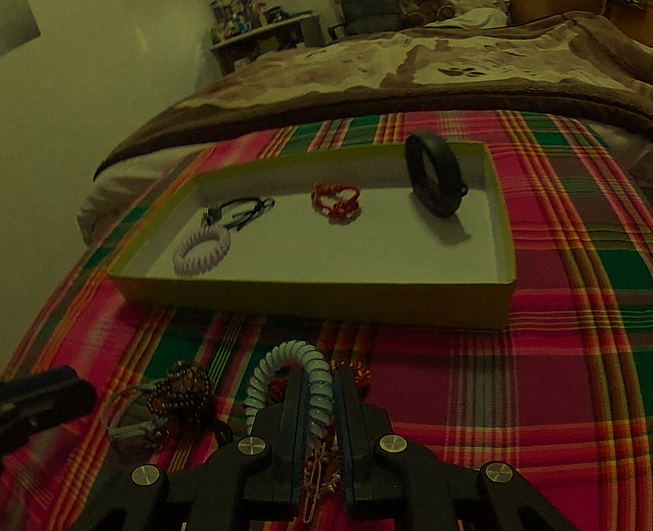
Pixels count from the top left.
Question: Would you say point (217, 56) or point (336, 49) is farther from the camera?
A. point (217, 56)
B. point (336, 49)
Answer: A

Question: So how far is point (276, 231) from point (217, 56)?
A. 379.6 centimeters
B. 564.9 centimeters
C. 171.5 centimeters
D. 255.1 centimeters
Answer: D

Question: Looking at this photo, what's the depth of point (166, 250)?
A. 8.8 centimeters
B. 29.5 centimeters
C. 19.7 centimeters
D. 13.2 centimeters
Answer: B

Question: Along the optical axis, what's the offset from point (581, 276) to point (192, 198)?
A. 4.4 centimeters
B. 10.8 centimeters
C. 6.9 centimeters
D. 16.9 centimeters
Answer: D

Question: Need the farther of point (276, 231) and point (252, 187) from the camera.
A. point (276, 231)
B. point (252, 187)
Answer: B

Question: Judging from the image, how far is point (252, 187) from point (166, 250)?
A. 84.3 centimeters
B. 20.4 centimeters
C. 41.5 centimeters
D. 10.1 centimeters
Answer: D

